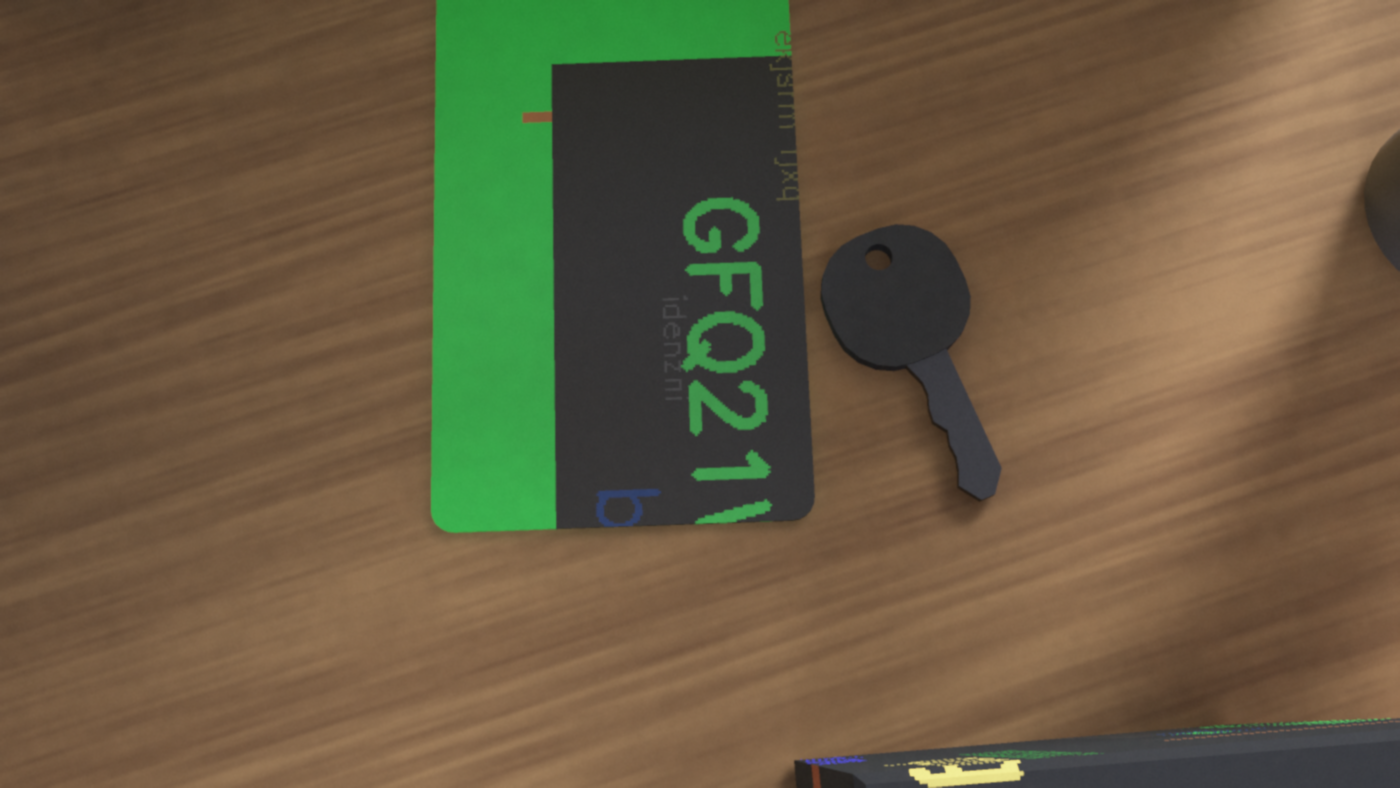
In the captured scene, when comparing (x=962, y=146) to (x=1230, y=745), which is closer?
(x=1230, y=745)

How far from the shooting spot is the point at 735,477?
0.202m

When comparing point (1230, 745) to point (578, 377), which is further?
point (578, 377)

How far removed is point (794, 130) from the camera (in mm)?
215

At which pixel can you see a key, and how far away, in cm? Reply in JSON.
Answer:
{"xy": [912, 332], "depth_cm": 20.5}

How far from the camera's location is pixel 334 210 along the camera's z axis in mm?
214

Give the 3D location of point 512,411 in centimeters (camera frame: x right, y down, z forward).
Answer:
(-2.7, 0.2, 20.5)

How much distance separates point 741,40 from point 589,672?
9.7 centimetres

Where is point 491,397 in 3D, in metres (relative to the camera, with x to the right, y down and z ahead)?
(-0.030, 0.001, 0.206)

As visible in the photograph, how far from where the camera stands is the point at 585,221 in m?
0.212

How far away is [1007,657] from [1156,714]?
2.1cm

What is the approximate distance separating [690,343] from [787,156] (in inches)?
1.27

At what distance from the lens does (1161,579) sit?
19.9 cm

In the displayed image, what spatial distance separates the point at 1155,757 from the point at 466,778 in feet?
0.366

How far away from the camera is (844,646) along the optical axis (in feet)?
0.648

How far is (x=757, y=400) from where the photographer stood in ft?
0.673

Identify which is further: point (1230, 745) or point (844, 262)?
point (844, 262)

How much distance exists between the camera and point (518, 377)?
206mm
